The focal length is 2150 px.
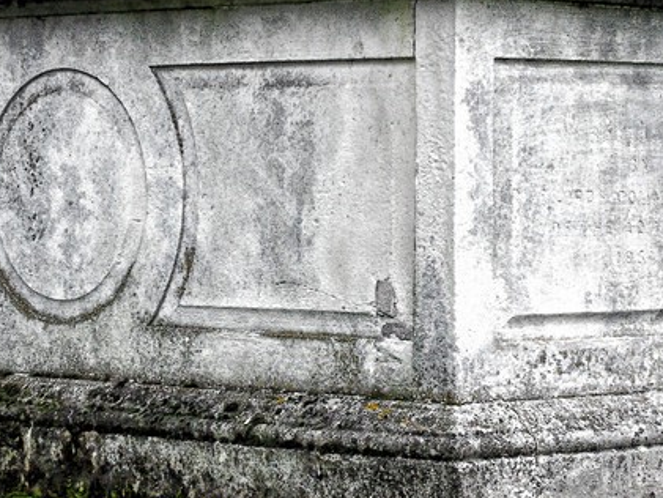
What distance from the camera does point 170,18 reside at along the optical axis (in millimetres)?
4938

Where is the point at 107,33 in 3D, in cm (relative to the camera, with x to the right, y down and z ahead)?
(-53, -51, 506)

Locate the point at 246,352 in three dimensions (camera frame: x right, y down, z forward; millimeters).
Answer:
(-189, 229, 4780)

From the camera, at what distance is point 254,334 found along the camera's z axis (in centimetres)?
477

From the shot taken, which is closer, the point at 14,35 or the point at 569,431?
the point at 569,431

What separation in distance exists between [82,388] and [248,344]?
484 mm

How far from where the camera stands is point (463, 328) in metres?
4.43

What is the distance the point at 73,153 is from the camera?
5129 millimetres

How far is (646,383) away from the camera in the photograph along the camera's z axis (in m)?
4.74

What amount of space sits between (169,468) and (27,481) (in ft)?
1.46

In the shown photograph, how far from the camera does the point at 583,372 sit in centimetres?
463

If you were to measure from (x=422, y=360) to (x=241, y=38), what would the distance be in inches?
34.3

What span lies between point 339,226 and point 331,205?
0.05 m

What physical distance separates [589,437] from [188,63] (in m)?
1.26

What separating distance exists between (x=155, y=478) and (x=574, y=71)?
1.29 meters

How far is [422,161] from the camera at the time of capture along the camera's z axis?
4452 millimetres

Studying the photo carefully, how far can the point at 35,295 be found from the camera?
17.1ft

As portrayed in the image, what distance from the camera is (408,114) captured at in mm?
4482

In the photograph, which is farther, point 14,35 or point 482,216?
point 14,35

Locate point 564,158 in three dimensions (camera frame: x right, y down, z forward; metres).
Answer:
(0.50, -0.19, 4.61)
